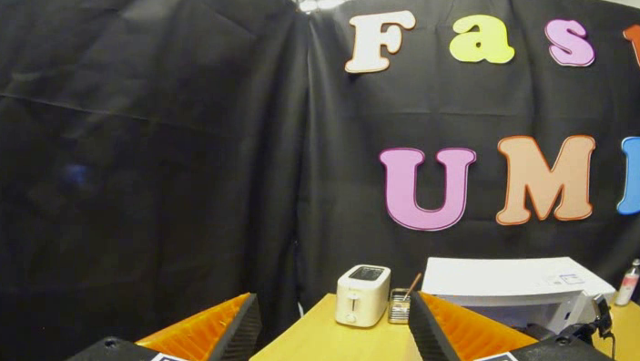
Input: When you look at this picture and think about how far things are from the camera, which would you say is nearer, the microwave at <514, 279> or the white toaster at <362, 293>?
Output: the microwave
Input: When you look at this picture and think about how far things are from the camera, which would you say is nearer, the surface at <547, 236> or the surface at <286, 17>?
Output: the surface at <547, 236>
Input: When you look at this picture and think about how far things are from the camera, which would you say is nearer, the surface at <188, 65> or the small utensil holder at <400, 305>?
Output: the surface at <188, 65>
Input: When you look at this picture and think about how far things are from the camera, which would you say is nearer, the surface at <350, 108> or the surface at <194, 136>?
Output: the surface at <194, 136>
Input: When you look at this picture and think about how far things are from the camera, which would you say is nearer, the surface at <262, 71> or the surface at <302, 165>?
Output: the surface at <262, 71>
Input: How far are the white toaster at <362, 293> and the small utensil holder at <400, 305> from each other, in millimetres?
Output: 148 mm
Input: What's the length of the vector from the surface at <194, 136> to the microwave at <514, 279>, in millimetres?
Output: 811 mm
